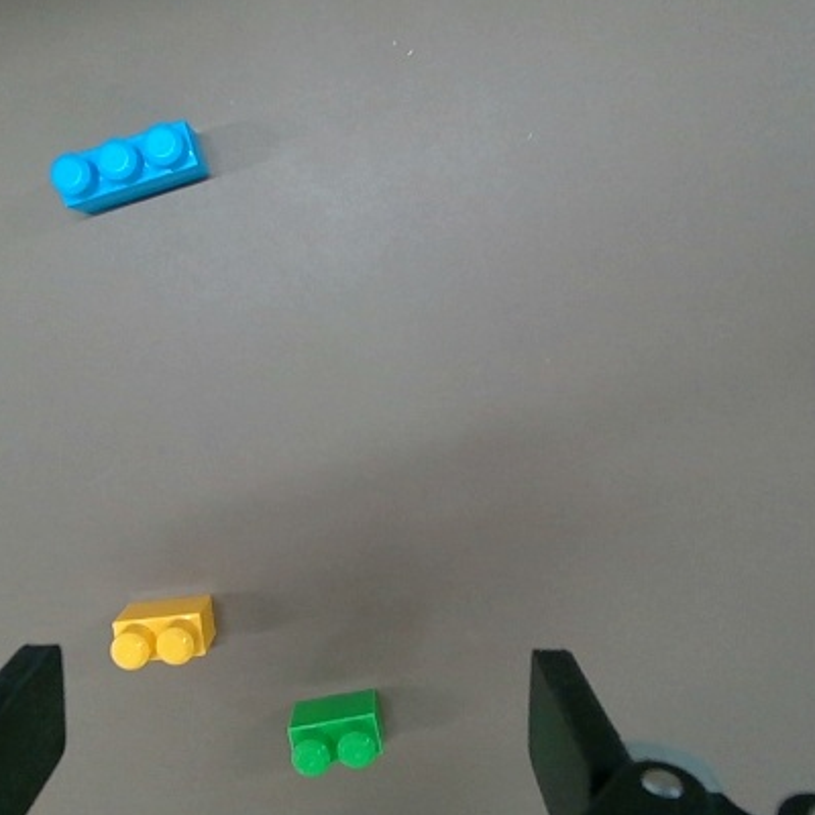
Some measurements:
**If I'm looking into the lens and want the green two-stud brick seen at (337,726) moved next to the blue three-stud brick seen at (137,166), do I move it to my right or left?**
right

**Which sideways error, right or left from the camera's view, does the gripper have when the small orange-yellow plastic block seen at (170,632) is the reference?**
right

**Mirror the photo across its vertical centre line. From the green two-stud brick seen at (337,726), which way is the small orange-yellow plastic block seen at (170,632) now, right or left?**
right

